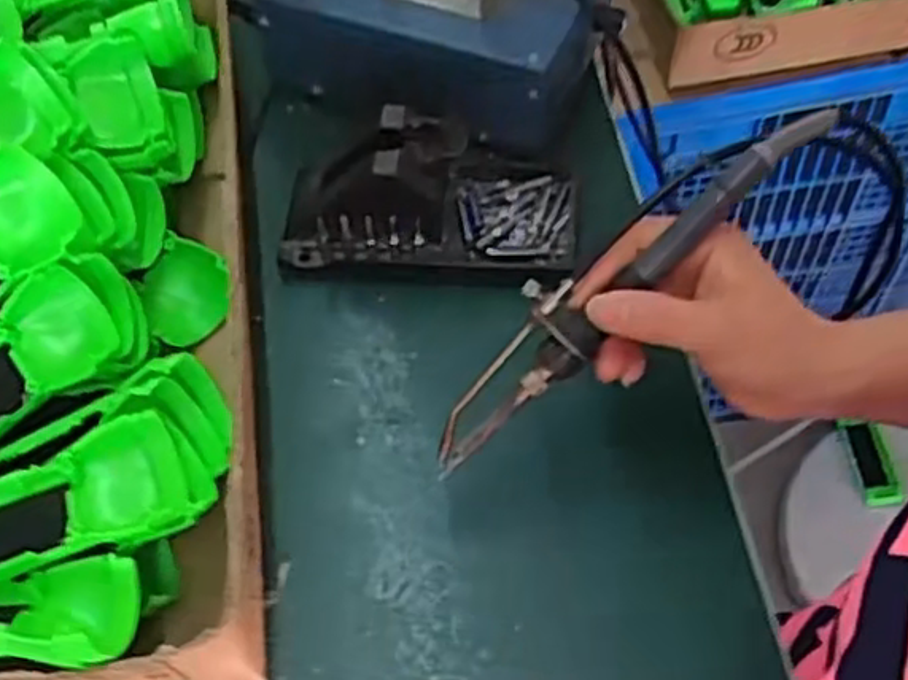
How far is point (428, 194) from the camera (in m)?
0.506
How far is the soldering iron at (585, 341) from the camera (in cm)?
42.8
